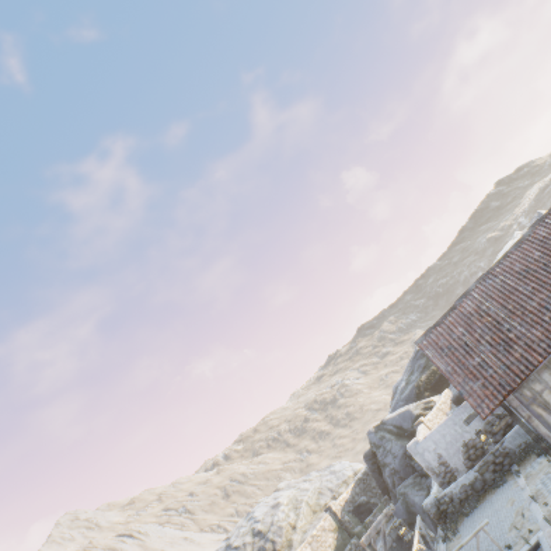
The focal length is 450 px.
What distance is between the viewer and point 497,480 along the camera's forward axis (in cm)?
1832

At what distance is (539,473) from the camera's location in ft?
50.5

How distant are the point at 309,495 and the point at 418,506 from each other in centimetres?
1401

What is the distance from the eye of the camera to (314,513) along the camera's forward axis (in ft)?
118

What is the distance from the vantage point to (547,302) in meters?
13.8

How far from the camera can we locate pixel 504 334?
47.3 feet

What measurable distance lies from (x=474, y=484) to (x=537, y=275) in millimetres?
9649

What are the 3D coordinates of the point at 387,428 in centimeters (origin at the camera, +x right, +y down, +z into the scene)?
(796, 1036, 3120)

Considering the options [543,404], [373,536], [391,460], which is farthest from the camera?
[391,460]

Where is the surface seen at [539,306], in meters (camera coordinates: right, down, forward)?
(8.78, 0.99, 14.00)

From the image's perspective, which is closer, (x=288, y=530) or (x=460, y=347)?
(x=460, y=347)

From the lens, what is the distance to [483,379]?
553 inches

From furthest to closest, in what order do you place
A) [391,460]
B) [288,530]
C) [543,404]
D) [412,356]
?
[412,356] > [288,530] > [391,460] > [543,404]

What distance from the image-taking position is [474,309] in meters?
15.9

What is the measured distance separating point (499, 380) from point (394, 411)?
868 inches

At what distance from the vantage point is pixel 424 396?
1337 inches

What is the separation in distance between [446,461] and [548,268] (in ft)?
33.0

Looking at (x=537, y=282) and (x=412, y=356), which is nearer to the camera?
(x=537, y=282)

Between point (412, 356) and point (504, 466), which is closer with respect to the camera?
point (504, 466)

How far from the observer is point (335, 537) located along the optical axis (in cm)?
2886

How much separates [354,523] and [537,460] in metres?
17.0

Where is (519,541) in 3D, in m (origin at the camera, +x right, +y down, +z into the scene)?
(7.13, 7.63, 12.89)

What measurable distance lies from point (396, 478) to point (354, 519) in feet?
14.2
